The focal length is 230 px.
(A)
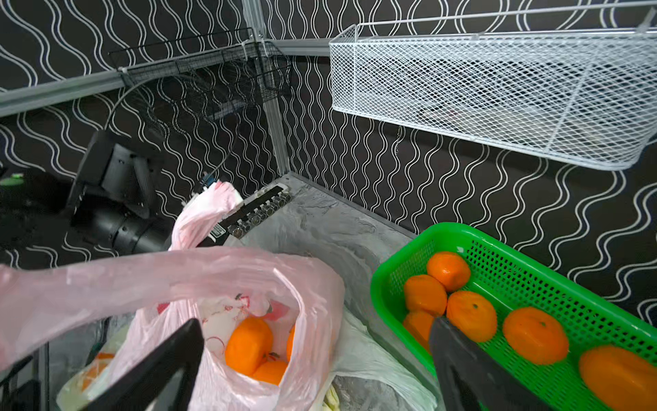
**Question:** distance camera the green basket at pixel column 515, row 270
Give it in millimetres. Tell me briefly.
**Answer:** Roughly 409 mm.

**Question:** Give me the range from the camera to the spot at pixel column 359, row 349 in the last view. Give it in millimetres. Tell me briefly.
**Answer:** The depth is 408 mm.

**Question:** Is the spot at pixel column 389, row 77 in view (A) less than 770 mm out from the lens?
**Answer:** yes

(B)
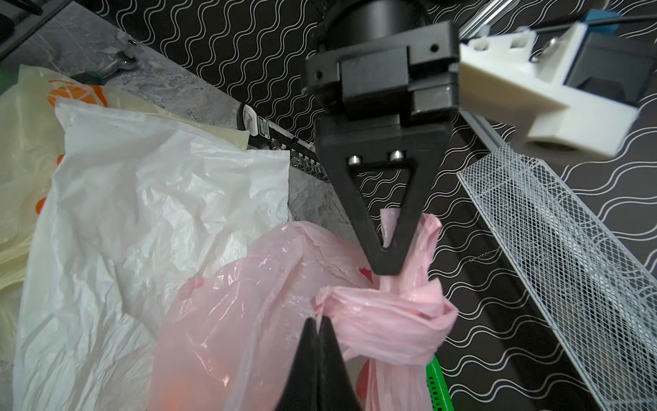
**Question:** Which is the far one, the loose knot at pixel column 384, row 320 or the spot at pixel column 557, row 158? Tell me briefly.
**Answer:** The spot at pixel column 557, row 158, by depth.

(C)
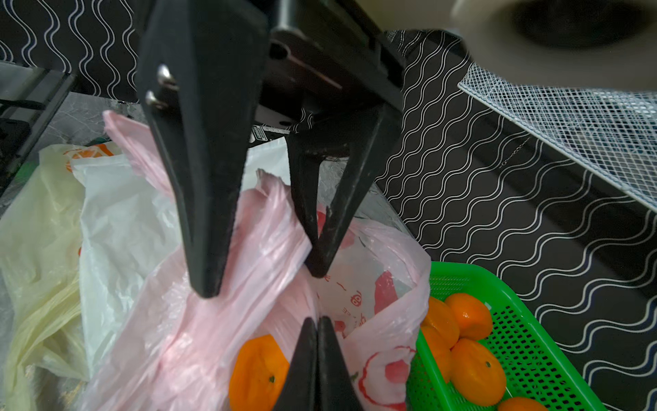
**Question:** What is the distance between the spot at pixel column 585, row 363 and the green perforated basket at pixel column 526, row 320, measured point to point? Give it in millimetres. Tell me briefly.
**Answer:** approx 103 mm

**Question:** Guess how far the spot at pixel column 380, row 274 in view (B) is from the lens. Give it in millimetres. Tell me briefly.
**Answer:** That's 133 mm.

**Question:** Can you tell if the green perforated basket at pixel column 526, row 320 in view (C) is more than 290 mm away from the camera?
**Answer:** yes

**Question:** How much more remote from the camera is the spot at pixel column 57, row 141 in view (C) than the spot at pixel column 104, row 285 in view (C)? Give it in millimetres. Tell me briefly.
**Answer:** I'd say 157 mm.

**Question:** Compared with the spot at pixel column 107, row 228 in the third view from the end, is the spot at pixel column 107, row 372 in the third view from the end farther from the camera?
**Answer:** yes

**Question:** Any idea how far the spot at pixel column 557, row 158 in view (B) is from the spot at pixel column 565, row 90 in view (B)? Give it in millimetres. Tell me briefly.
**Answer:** Best guess: 42 mm.

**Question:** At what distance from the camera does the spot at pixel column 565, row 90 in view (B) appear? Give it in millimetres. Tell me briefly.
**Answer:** I'd say 100 mm.

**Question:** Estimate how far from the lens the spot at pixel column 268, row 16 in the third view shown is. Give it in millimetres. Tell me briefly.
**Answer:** It's roughly 63 mm from the lens.

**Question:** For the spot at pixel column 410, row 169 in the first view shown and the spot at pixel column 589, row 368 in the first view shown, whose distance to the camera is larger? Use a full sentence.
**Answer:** The spot at pixel column 410, row 169 in the first view shown is farther.

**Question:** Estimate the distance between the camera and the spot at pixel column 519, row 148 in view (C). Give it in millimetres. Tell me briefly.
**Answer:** Maybe 442 mm.

